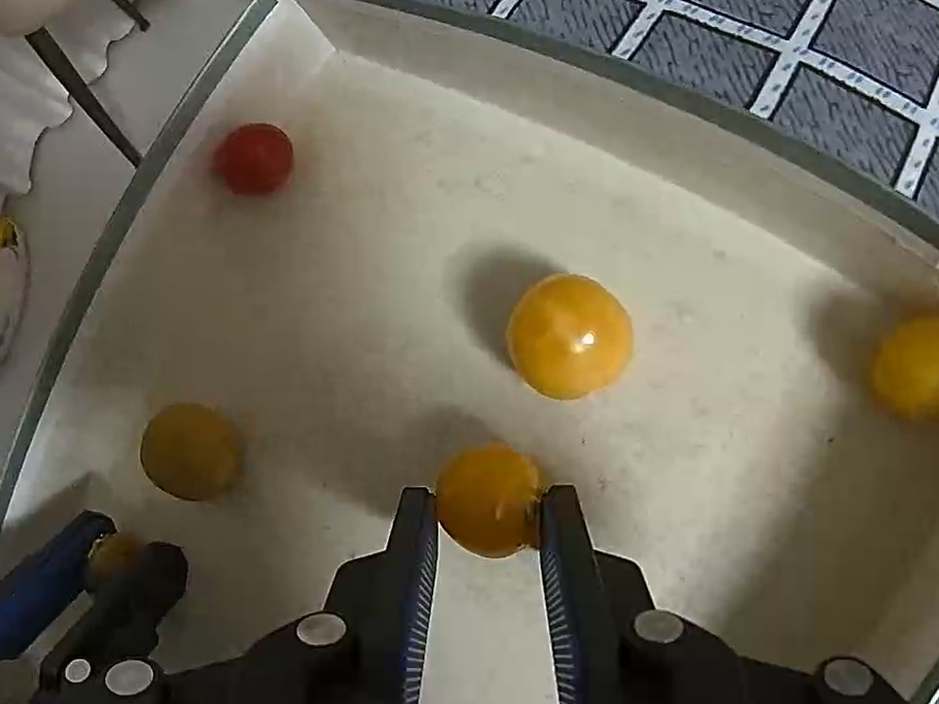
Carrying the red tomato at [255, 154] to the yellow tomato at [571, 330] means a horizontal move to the right in the frame.
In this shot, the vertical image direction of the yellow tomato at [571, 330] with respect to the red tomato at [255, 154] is down.
